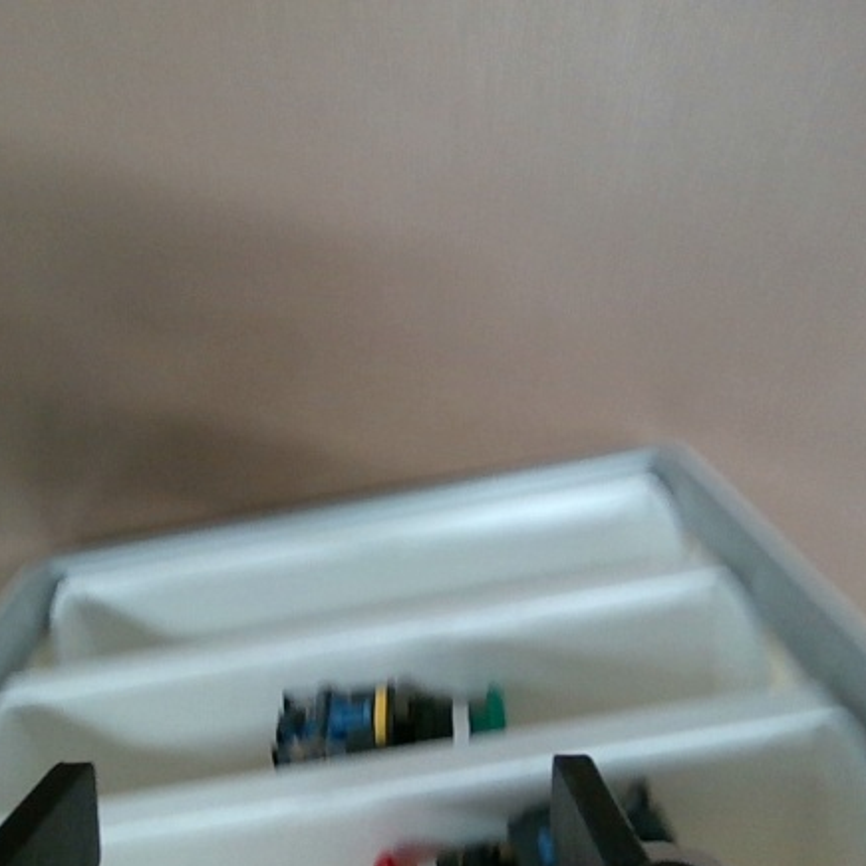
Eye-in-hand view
Operator: How far ahead along the tool axis is the drawer seen at x=392, y=594 from the TCP?
[A] 24 centimeters [B] 16 centimeters
Robot: B
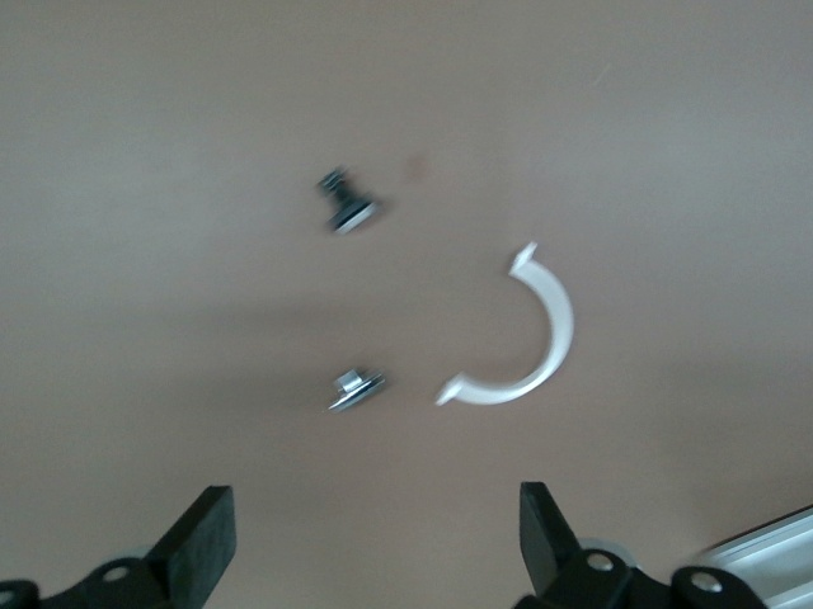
Operator: How far ahead along the tool axis is the black-capped silver button seen at x=349, y=203 from the TCP?
[A] 18 centimeters [B] 39 centimeters
Robot: B
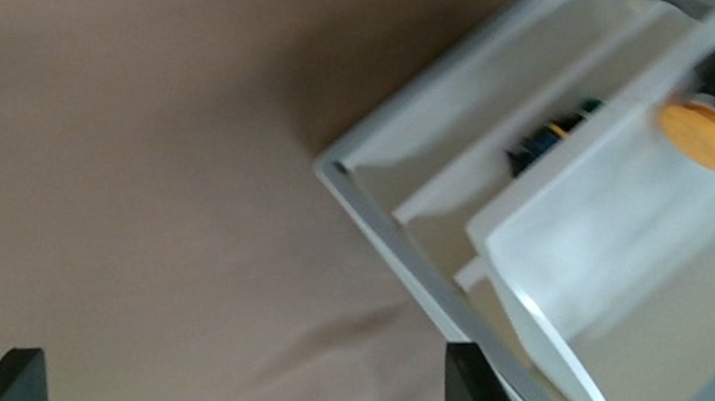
Operator: How far ahead along the tool axis is the orange cap seen at x=703, y=135 from the TCP?
[A] 23 centimeters [B] 13 centimeters [C] 7 centimeters
Robot: B
